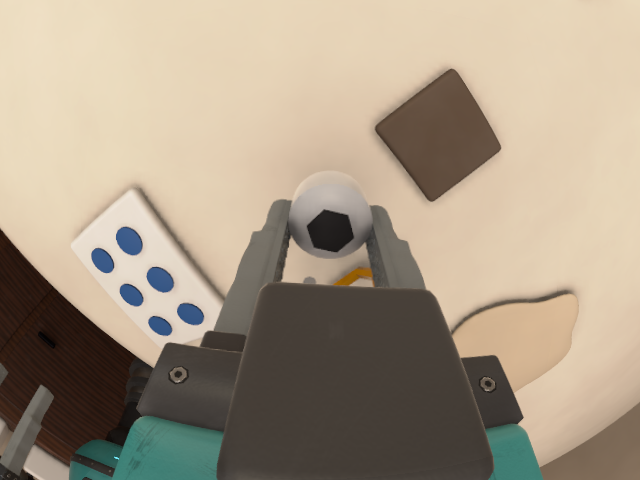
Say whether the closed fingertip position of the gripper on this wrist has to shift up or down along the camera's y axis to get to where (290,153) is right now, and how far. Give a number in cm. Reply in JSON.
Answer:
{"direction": "up", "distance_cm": 4.7}

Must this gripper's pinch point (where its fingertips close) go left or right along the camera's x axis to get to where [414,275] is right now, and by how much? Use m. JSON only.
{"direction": "right", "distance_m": 0.030}

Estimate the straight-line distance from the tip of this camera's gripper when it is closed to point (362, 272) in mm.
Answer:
86

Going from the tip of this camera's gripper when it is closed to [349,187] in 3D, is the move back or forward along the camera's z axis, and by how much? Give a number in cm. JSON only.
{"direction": "back", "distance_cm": 3.3}

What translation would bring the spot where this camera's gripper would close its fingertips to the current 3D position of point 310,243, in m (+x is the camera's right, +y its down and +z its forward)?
(-0.009, 0.015, -0.026)

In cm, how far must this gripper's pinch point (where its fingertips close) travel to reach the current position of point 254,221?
8.4

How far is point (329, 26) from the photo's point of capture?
16.1 centimetres

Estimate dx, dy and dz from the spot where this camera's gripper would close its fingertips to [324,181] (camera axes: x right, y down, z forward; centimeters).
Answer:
(-0.3, -1.3, -3.1)

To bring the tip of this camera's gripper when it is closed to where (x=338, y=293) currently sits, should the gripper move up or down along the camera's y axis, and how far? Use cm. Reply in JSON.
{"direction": "down", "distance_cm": 2.2}

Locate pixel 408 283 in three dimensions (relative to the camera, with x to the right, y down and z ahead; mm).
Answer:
(31, 15, 104)

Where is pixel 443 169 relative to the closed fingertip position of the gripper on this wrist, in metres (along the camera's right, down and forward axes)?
(0.083, -0.037, 0.032)

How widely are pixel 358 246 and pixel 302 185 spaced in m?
0.040

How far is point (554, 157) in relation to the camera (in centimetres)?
19.6

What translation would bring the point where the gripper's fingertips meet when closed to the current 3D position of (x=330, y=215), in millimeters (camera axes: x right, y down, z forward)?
(0, 3, -37)

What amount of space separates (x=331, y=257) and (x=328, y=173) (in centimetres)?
4.1

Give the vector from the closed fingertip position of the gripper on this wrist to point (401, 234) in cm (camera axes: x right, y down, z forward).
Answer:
(6.0, 0.9, 6.7)

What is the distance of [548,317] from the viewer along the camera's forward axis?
0.874 feet

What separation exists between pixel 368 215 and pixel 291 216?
36mm

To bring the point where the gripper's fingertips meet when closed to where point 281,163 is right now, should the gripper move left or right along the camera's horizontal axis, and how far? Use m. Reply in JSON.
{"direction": "left", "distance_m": 0.032}

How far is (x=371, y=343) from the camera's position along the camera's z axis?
0.131 ft
